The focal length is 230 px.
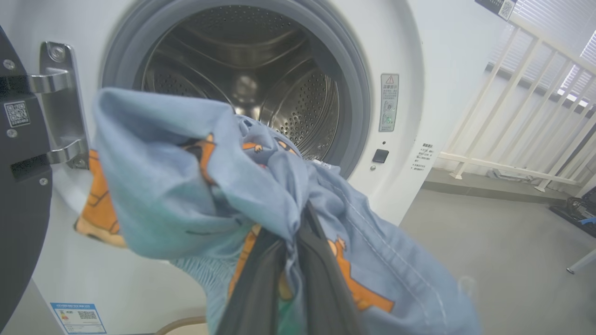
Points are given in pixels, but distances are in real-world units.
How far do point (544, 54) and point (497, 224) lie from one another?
35.28 inches

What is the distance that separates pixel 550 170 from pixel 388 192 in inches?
79.84

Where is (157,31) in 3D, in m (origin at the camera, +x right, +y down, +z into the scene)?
(-0.130, -0.120, 0.209)

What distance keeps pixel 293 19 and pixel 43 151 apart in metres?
0.271

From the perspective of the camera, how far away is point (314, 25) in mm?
236

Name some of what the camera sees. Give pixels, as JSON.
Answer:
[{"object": "drum", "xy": [251, 79]}]

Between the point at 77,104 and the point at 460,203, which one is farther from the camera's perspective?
the point at 460,203

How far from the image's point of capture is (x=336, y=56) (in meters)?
0.259

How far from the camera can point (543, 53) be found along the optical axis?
1.082 meters

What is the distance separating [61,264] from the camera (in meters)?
0.296

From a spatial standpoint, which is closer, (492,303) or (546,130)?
(492,303)

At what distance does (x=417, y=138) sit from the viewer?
327 mm

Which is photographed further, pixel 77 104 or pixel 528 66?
pixel 528 66

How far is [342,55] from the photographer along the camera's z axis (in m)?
0.257

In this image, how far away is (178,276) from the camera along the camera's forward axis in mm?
356

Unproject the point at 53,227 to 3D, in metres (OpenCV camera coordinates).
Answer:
(-0.297, 0.081, 0.267)

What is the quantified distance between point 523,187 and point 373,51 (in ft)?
6.451

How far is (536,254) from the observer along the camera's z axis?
1015 mm
